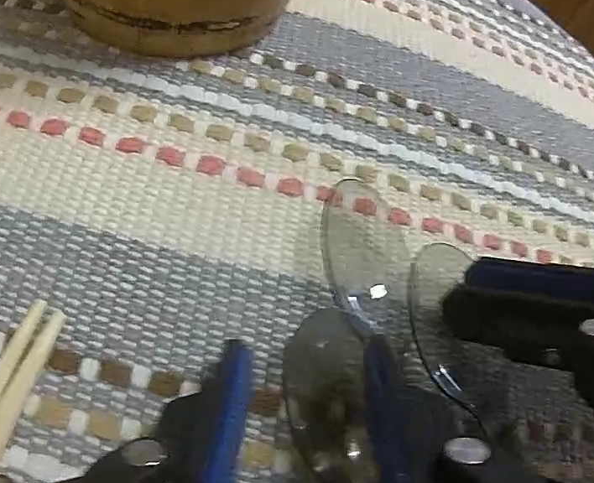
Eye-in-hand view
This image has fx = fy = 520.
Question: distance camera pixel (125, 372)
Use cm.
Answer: 12.2

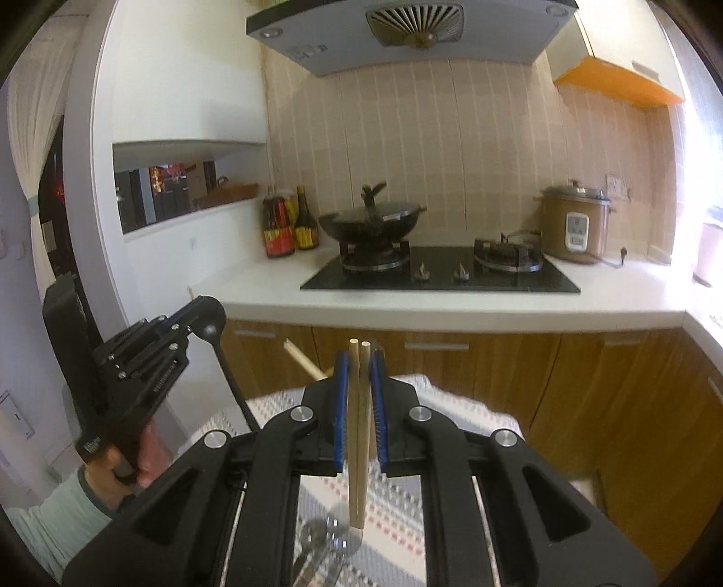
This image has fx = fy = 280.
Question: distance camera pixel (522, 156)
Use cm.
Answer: 84.1

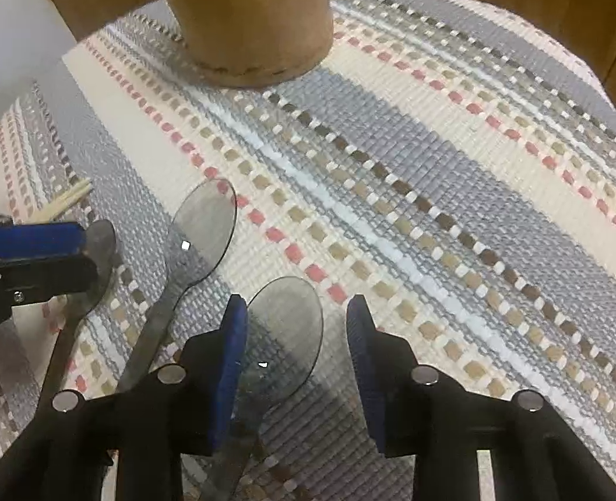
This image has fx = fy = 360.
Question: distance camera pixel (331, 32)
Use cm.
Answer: 19.6

